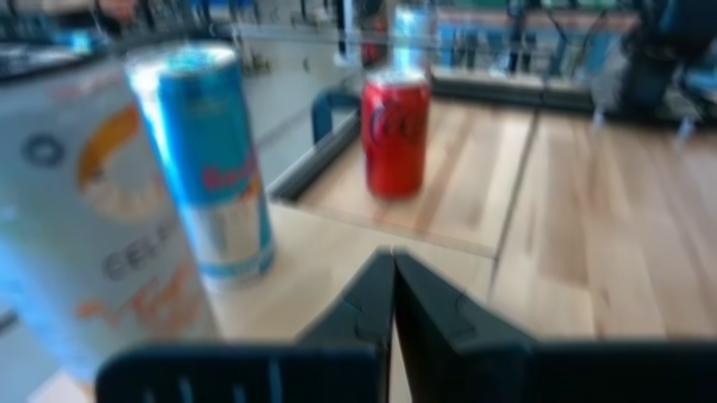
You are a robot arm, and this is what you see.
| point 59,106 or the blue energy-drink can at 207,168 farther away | the blue energy-drink can at 207,168 |
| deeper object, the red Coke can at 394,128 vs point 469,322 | the red Coke can at 394,128 |
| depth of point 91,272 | 5.0 inches |
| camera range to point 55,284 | 4.8 inches |
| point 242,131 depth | 7.4 inches |
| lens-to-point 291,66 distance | 158.7 inches |
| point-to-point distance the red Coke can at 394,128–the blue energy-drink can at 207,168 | 7.7 inches |
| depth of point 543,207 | 14.5 inches |
